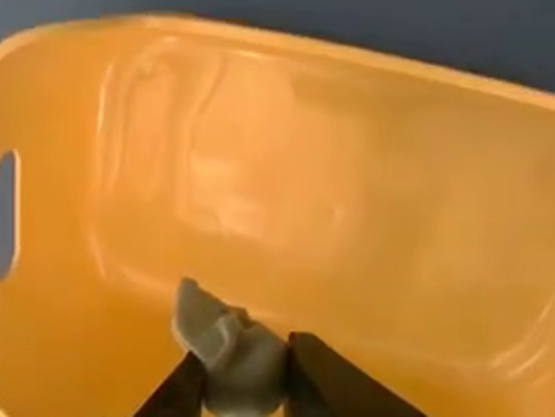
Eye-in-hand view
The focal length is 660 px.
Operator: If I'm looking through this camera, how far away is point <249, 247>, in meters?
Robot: 0.185 m
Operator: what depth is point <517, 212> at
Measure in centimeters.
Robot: 17.2 cm
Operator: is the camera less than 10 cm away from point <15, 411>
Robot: nope
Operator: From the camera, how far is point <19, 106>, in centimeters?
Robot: 12.9 cm
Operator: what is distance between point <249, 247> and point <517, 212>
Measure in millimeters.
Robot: 68 mm
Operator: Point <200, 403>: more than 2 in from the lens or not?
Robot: yep
